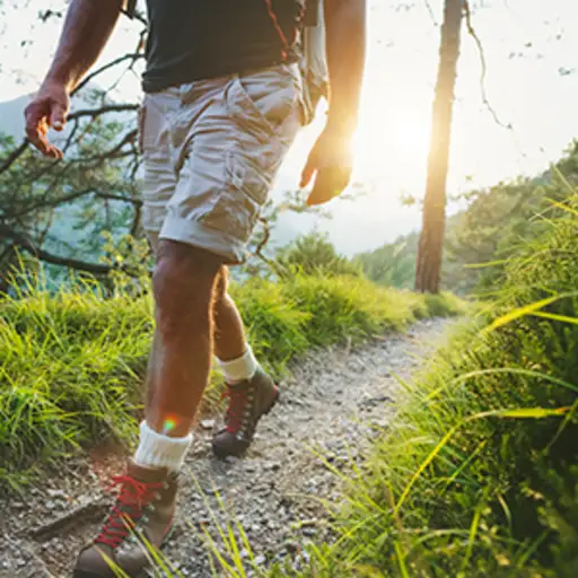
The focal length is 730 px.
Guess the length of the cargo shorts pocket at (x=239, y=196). Approximately 0.5 ft.
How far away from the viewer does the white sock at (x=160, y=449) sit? Approximately 4.7 ft.
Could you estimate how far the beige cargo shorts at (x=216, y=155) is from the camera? Approximately 4.8 ft.
